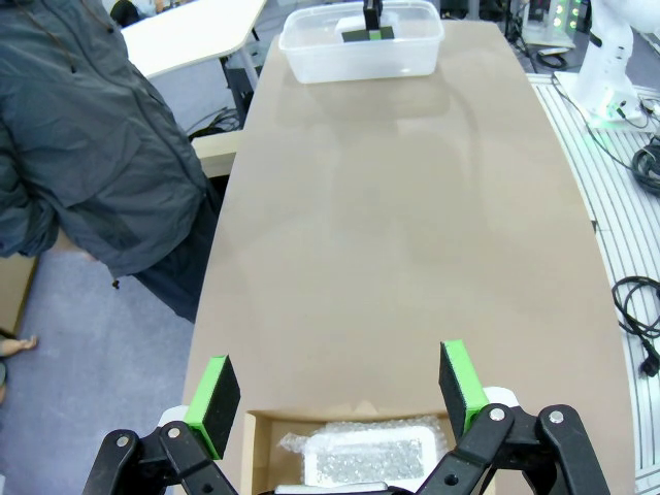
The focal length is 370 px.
- Would you say the surface at (510, 341) lies more than 80 centimeters from where the camera is? Yes or no?
- no
- Which of these is closer to the viewer: the surface at (97, 443) or the surface at (504, 322)? Tell me briefly.
- The surface at (504, 322) is in front.
- What's the depth of the surface at (158, 347) in this frame in centimetres? Tell me briefly.
- The camera is 153.7 centimeters from the surface at (158, 347).
- Range to the surface at (380, 339) in centimetres? Tell me briefly.
- About 45.6 centimeters.
- Let me know the depth of the surface at (293, 168). Give it in centimetres. Tell me briefly.
- Roughly 62.3 centimeters from the viewpoint.
